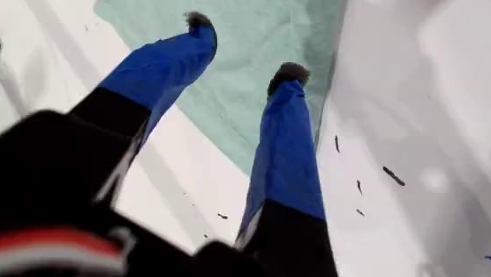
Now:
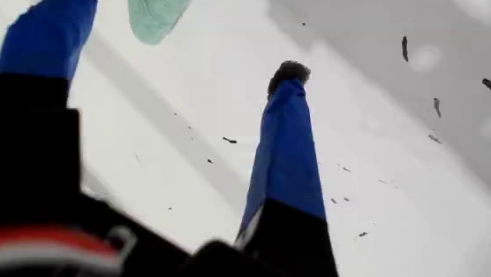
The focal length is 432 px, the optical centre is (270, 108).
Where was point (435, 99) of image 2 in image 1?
[357, 181]
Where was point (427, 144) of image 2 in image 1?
[356, 216]
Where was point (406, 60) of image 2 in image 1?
[340, 153]
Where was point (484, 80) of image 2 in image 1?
[384, 168]
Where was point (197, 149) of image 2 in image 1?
[196, 224]
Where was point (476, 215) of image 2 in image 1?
[390, 275]
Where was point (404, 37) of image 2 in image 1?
[338, 138]
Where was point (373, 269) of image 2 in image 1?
out of view
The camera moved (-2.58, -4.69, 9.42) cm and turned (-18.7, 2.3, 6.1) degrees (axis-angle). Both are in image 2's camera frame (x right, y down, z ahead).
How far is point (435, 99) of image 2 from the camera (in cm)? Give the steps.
Match in image 1: (357, 181)
Lens distortion: small
Without the rotation = (357, 181) rotated by (18.7, -2.3, -6.1) degrees = (339, 30)
Disparity in x = 339 - 435 = -96 px
Pixels from centre = 339 - 270 = 69 px
Depth = (focal length · move right - pixels from centre · move ahead) / disparity = (432 · (-2.58) - 69 · 9.42) / (-96) = (-1114.56 - 649.98) / (-96) = -1764.54 / (-96) = 18.4 cm
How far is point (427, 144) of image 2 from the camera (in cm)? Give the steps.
Match in image 1: (356, 216)
Lens distortion: small
Without the rotation = (356, 216) rotated by (18.7, -2.3, -6.1) degrees = (339, 64)
Disparity in x = 339 - 427 = -88 px
Pixels from centre = 339 - 270 = 69 px
Depth = (focal length · move right - pixels from centre · move ahead) / disparity = (432 · (-2.58) - 69 · 9.42) / (-88) = (-1114.56 - 649.98) / (-88) = -1764.54 / (-88) = 20.1 cm
